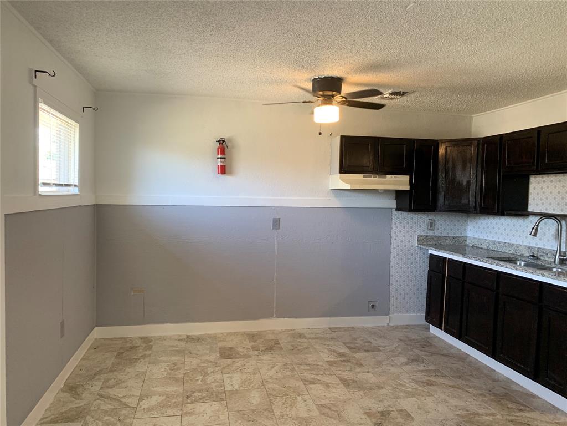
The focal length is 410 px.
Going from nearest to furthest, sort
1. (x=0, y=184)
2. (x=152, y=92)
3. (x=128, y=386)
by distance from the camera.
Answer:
(x=0, y=184), (x=128, y=386), (x=152, y=92)

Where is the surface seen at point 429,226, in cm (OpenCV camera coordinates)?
(169, 16, 474)

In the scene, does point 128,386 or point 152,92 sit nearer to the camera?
point 128,386

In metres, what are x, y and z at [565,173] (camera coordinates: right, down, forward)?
(2.37, -0.33, 3.43)

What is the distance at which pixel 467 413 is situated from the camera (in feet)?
9.29

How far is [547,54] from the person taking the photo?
2725 millimetres

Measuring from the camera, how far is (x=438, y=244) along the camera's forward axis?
15.5ft

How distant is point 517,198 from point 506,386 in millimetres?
1780

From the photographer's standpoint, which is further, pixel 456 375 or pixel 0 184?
pixel 456 375

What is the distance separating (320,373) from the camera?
3.40 meters

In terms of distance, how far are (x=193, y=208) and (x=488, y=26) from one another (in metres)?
3.01

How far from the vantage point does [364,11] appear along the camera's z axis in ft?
7.06

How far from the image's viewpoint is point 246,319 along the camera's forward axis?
4391 millimetres

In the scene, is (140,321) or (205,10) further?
(140,321)

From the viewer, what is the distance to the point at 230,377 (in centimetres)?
329

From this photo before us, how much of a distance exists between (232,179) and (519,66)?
2.71 metres

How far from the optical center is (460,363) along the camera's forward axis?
3.69 meters

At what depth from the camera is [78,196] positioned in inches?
135

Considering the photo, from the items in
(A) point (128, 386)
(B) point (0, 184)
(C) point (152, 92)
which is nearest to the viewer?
(B) point (0, 184)

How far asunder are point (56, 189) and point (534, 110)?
4296mm

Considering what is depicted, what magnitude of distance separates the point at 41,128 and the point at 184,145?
157cm

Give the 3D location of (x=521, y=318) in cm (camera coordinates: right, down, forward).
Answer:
(186, 82, 319)

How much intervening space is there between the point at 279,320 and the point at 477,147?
2733 millimetres
